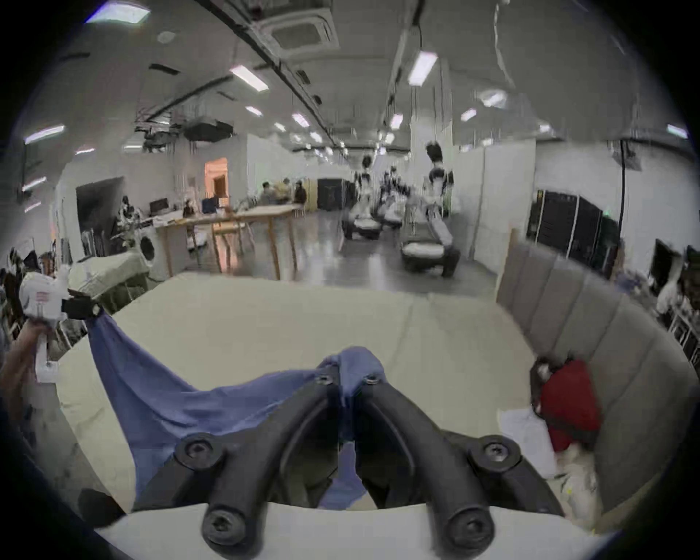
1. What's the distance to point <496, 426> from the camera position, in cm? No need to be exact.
Around 34 centimeters.
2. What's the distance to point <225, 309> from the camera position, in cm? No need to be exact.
Around 79 centimeters.
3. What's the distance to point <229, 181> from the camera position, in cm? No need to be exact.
Around 583 centimeters.
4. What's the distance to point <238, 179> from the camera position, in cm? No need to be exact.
Around 579 centimeters.
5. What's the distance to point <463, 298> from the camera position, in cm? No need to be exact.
Around 93 centimeters.
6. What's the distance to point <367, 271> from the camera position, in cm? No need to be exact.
Around 246 centimeters.
